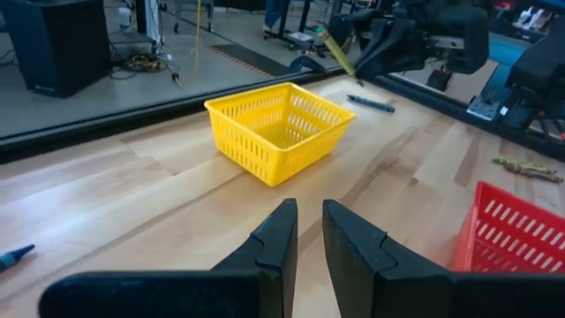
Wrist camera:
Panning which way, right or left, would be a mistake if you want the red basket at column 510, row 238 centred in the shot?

Left

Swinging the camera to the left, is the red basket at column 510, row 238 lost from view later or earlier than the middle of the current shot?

Earlier

